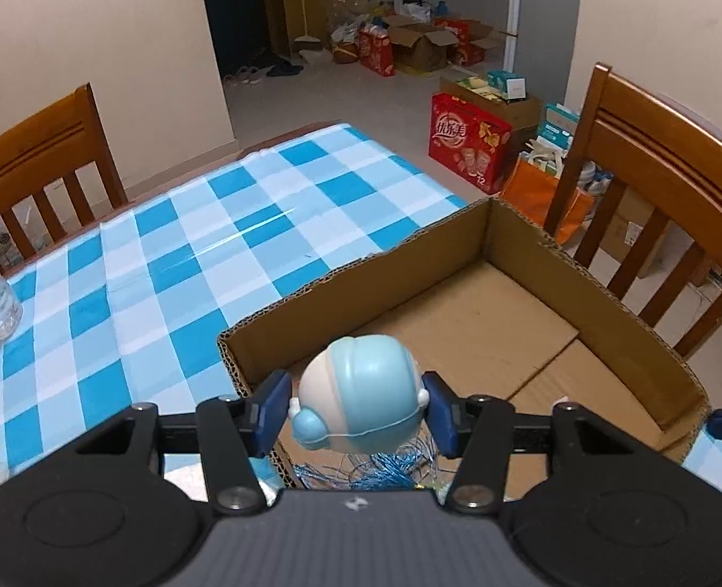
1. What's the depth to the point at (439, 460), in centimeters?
About 24.3 centimeters
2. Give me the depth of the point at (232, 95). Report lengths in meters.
About 2.582 meters
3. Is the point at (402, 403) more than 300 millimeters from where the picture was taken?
No
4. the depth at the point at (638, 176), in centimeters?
About 47.6 centimeters
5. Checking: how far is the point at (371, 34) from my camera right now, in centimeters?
About 251.0 centimeters
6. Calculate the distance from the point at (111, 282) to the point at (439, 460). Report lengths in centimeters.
About 37.6 centimeters
